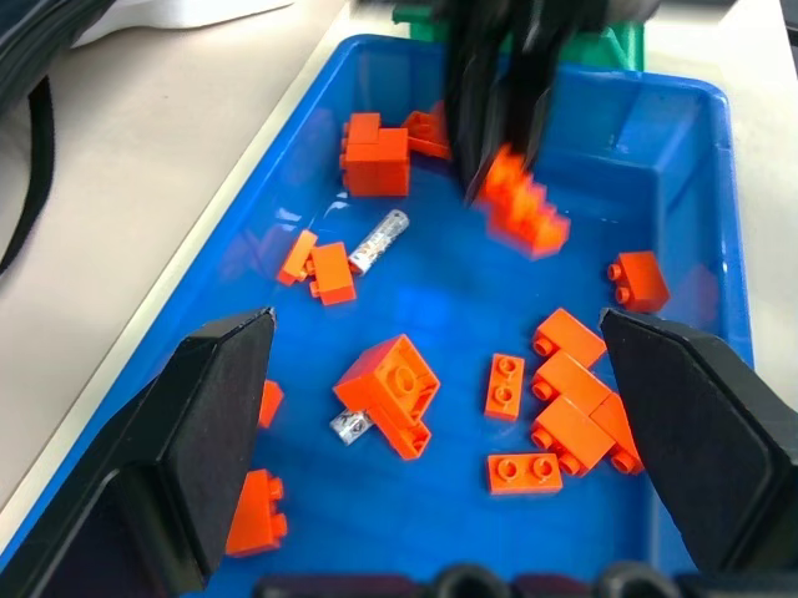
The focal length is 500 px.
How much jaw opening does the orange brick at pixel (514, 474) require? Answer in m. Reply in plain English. I'd put it at 0.015 metres.
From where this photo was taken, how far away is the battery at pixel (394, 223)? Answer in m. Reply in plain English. It's 0.275 metres away.
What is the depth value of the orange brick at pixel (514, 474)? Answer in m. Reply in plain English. It's about 0.202 metres away.
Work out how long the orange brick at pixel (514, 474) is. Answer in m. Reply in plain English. 0.028 metres or so.
